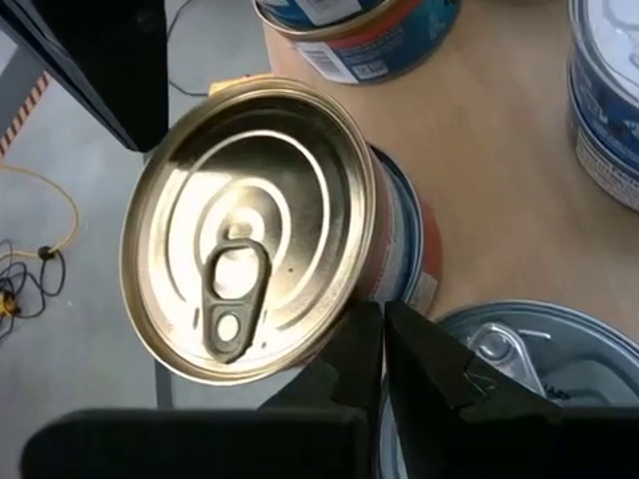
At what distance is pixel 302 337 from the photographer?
0.10 metres

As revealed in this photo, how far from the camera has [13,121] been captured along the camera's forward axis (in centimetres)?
231.6

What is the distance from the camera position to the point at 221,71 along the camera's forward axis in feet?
5.46

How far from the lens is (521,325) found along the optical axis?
0.360 feet

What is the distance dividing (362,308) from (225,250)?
0.134ft

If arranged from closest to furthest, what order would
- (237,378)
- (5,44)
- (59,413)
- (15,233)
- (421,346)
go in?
(421,346), (237,378), (59,413), (15,233), (5,44)

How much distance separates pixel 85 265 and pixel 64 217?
0.30 m

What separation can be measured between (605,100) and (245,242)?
9.5 centimetres

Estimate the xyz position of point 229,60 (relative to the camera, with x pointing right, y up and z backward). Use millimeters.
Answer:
(-338, 679, -1657)

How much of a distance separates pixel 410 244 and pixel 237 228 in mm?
50

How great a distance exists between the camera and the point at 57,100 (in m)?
2.15

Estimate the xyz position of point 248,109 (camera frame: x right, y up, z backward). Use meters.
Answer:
(-0.019, 0.036, -0.120)

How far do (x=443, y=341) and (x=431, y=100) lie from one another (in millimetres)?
131

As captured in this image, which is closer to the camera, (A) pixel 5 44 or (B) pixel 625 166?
(B) pixel 625 166

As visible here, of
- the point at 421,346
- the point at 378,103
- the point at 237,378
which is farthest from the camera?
the point at 378,103

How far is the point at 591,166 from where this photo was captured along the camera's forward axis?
0.450 ft

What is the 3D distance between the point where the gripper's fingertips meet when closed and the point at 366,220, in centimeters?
2.7

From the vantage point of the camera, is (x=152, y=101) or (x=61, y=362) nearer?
(x=152, y=101)

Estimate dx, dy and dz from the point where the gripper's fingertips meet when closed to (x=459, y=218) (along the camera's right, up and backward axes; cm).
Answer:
(3.8, 2.8, -5.4)

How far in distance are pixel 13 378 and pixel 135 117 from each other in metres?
2.11

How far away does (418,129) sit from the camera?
0.591ft

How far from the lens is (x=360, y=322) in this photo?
89mm

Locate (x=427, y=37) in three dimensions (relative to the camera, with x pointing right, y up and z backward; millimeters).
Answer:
(45, 83, -175)

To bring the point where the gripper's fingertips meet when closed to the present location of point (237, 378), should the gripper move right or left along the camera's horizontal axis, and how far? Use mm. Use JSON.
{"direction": "left", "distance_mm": 35}

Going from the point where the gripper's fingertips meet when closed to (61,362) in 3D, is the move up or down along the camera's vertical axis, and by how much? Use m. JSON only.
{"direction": "down", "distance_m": 0.445}

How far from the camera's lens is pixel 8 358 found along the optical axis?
71.81 inches
